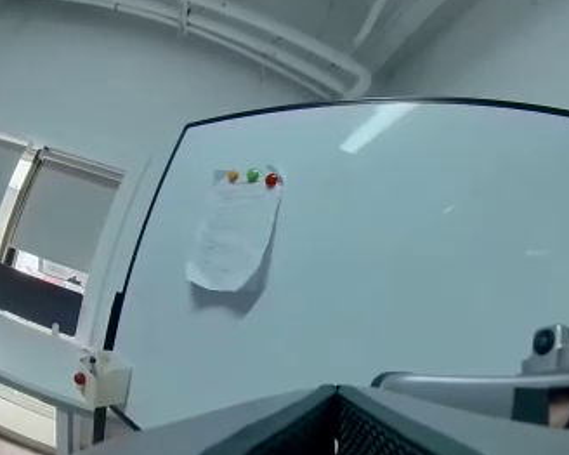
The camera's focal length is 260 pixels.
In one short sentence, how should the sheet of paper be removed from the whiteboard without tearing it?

Support the sheet while lifting off each of the magnets, rather than pulling on the paper.

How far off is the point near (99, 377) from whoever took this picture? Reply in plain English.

Looking through the camera, the point near (99, 377) is about 52.2 cm away.

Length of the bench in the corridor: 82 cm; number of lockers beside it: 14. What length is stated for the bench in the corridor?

82 cm

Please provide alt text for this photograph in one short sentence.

A sheet of paper is held on a whiteboard by three colourful magnets in a room with pipes along the ceiling.

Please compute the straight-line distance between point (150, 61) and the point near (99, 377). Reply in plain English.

The distance separating point (150, 61) and the point near (99, 377) is roughly 197.1 cm.

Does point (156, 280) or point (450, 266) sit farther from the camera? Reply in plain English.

Of point (156, 280) and point (450, 266), the more remote from the camera is point (156, 280).

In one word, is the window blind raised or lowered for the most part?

Lowered

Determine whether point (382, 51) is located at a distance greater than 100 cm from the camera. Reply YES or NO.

YES

